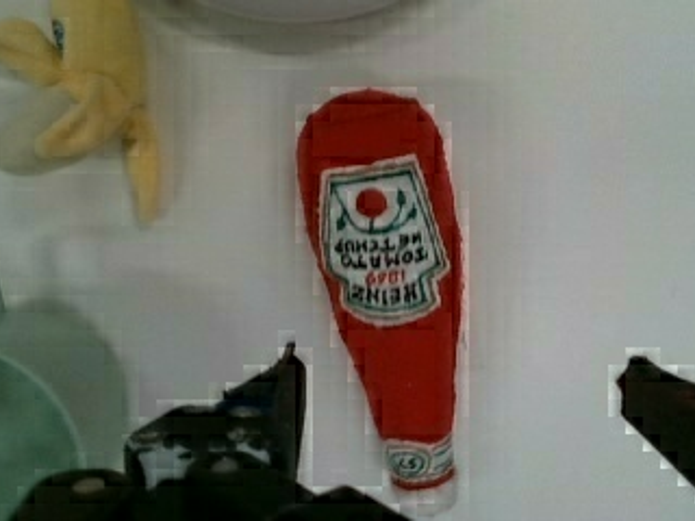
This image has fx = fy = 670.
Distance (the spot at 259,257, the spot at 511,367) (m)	0.14
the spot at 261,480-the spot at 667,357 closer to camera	spot at 261,480
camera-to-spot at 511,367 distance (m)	0.34
